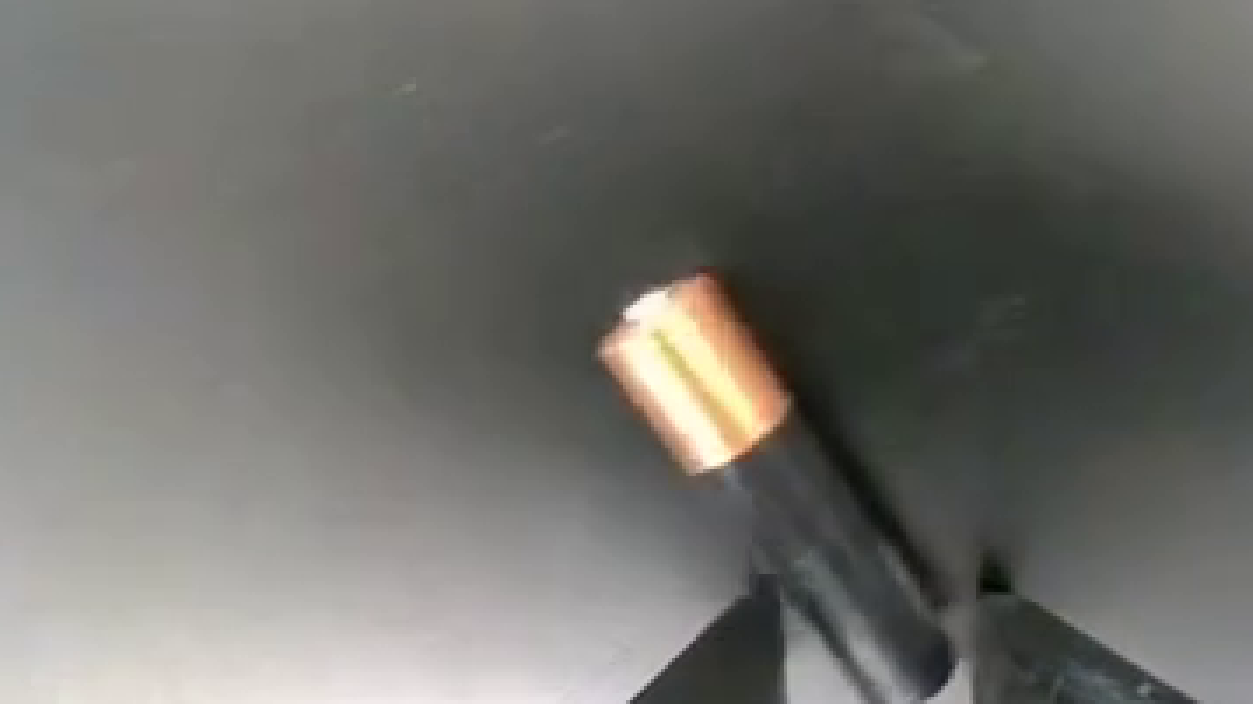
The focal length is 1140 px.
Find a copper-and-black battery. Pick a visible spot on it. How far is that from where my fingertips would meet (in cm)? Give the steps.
Where the fingertips would meet: pixel (871, 651), depth ≈ 10.9 cm
Copper-and-black battery: pixel (775, 502), depth ≈ 10.3 cm
Ahead = object depth − fingertip depth = 10.3 − 10.9 = -0.6 cm
Right of the fingertips ≈ -0.9 cm
Down from the fingertips ≈ -1.4 cm
Straight-line distance = √(ahead² + right² + down²) = √((-0.6)² + (-0.9)² + (-1.4)²) = 1.8 cm
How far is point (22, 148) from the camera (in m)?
0.097
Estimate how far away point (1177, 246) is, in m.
0.098
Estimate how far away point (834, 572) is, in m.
0.105
